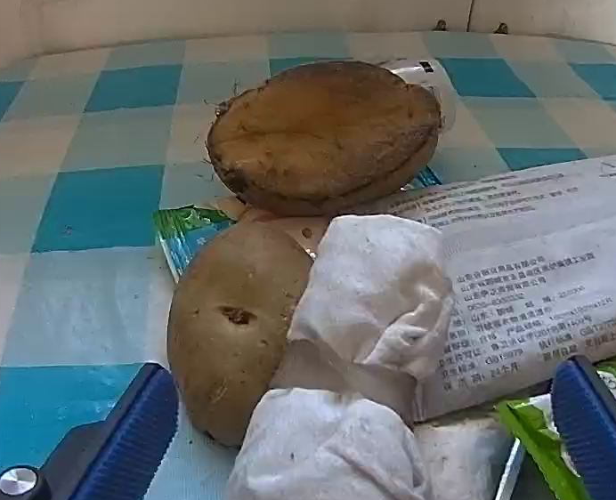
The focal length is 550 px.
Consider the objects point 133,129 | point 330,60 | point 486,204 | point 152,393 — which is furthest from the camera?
point 330,60

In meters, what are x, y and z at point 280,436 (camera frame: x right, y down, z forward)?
(-0.007, 0.041, 0.116)

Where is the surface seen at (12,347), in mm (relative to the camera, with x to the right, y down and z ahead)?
(-107, 36, 176)

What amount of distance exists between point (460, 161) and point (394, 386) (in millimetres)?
164

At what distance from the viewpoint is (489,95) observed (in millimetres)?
315

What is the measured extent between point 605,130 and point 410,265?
233mm

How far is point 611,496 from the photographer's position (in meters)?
0.077

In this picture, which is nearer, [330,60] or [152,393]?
[152,393]

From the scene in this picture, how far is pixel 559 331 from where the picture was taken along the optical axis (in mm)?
148

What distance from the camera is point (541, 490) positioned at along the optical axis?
14.1 centimetres

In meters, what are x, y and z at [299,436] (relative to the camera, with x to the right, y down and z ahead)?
(-0.002, 0.041, 0.114)

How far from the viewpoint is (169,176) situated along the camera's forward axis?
248mm

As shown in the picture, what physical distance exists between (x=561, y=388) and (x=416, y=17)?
0.345m

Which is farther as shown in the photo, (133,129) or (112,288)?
(133,129)

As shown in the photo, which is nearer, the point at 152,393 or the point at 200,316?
the point at 152,393

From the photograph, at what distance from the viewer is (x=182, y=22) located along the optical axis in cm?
36.4

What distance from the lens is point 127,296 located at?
0.195 m

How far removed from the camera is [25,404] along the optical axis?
0.160 metres

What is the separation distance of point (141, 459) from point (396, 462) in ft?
0.170

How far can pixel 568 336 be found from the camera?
0.146m

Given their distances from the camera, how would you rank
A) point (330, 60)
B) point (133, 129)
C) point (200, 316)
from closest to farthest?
point (200, 316) → point (133, 129) → point (330, 60)

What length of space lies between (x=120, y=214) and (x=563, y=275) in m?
0.178

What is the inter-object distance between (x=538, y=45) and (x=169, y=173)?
0.299 meters
